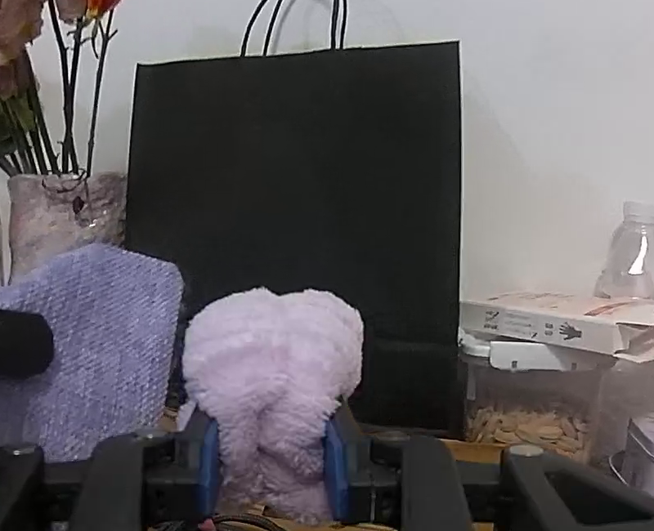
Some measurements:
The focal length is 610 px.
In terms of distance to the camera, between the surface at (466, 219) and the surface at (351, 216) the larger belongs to the surface at (466, 219).
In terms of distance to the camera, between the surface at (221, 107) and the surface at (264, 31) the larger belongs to the surface at (264, 31).
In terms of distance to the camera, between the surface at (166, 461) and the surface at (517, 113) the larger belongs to the surface at (517, 113).
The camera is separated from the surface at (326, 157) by sixteen inches.
